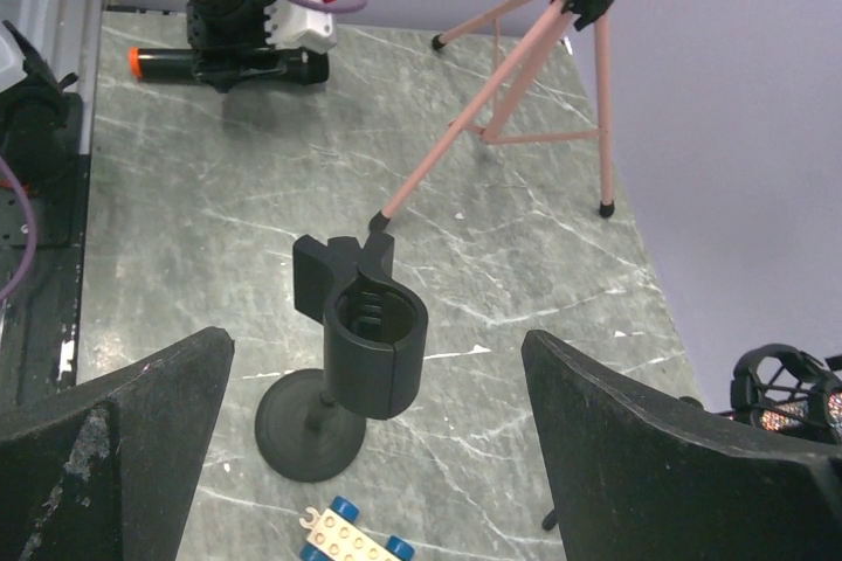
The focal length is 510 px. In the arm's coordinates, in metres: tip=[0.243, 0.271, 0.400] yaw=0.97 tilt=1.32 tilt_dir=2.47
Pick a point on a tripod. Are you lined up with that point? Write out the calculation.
Tripod: at (530, 43)
Going straight down, the gripper lands at: (339, 396)
Error right in the picture: about 0.181 m
Error up in the picture: about 0.367 m
Picture right, in the arm's axes = (cos(yaw), sin(yaw)) = (cos(0.97), sin(0.97)) = (0.565, 0.825)
Picture up, in the arm's axes = (-sin(yaw), cos(yaw)) = (-0.825, 0.565)
Move = error right * picture right + error up * picture up = 0.181 * (0.565, 0.825) + 0.367 * (-0.825, 0.565) = (-0.201, 0.357) m
Goal = tip + move = (0.243, 0.271) + (-0.201, 0.357) = (0.042, 0.628) m
Distance to move = sqrt((-0.201)^2 + 0.357^2) = 0.410 m
Lined up (within 0.02 m)? 0.410 >= 0.02, so no
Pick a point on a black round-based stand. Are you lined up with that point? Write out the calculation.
Black round-based stand: at (309, 433)
Going straight down, the gripper lands at: (339, 396)
Error right in the picture: about 0.009 m, ignoring height (the point only appears left of the landing spot because of the viewpoint)
Error up in the picture: about 0.028 m, ignoring height (the point only appears below the landing spot because of the viewpoint)
Picture right, in the arm's axes = (cos(yaw), sin(yaw)) = (cos(0.97), sin(0.97)) = (0.565, 0.825)
Picture up, in the arm's axes = (-sin(yaw), cos(yaw)) = (-0.825, 0.565)
Move = error right * picture right + error up * picture up = 0.009 * (0.565, 0.825) + 0.028 * (-0.825, 0.565) = (-0.018, 0.023) m
Goal = tip + move = (0.243, 0.271) + (-0.018, 0.023) = (0.225, 0.294) m
Distance to move = sqrt((-0.018)^2 + 0.023^2) = 0.029 m
Lined up (within 0.02 m)? 0.029 >= 0.02, so no
